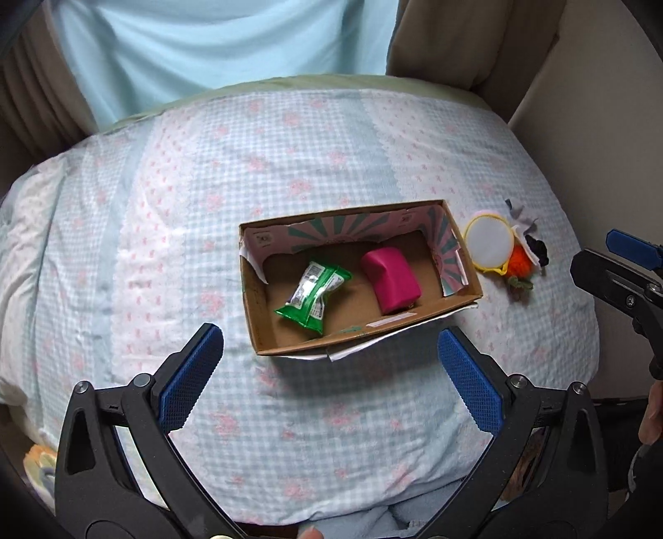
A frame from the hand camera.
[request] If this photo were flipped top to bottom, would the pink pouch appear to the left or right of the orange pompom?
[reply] left
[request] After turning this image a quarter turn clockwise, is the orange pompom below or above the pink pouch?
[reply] below
